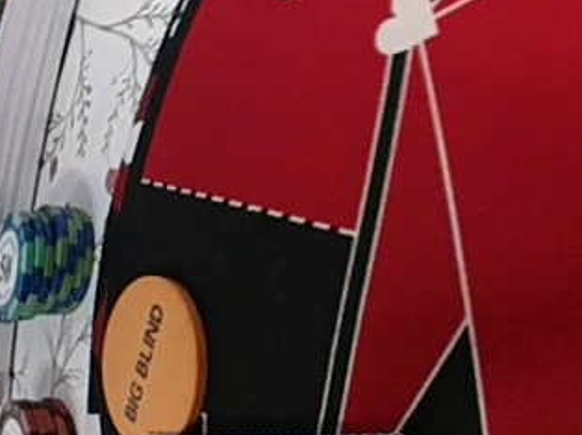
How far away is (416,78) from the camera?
0.122 metres

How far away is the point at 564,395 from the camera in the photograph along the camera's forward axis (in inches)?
3.54

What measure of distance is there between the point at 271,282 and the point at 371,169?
1.39 inches

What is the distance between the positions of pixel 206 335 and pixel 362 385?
0.050 metres

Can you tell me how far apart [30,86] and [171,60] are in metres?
0.101

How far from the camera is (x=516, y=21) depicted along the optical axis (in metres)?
0.108

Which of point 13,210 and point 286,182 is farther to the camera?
point 13,210

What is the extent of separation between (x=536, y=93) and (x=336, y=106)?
0.155 feet

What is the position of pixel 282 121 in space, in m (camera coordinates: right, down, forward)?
(-0.002, -0.023, 0.149)

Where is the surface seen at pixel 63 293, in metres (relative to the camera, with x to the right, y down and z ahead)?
(-0.077, 0.025, 0.204)

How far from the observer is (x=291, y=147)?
0.144 meters

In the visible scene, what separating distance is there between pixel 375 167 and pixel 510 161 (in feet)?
0.098

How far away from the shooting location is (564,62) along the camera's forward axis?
0.100 meters

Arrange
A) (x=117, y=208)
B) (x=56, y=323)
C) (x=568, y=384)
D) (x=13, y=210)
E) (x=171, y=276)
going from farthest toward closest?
(x=13, y=210), (x=56, y=323), (x=117, y=208), (x=171, y=276), (x=568, y=384)

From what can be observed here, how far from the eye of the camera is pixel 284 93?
15.0 cm

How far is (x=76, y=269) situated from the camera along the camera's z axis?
0.206m

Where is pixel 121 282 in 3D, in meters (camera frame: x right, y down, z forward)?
(-0.052, 0.020, 0.188)

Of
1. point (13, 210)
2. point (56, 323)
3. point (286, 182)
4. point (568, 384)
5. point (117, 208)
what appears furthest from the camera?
point (13, 210)

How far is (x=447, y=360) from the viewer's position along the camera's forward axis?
106 mm

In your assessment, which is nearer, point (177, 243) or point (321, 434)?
point (321, 434)

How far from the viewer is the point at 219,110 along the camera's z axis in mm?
168

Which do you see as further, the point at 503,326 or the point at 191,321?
the point at 191,321

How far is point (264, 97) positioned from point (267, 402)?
0.073m
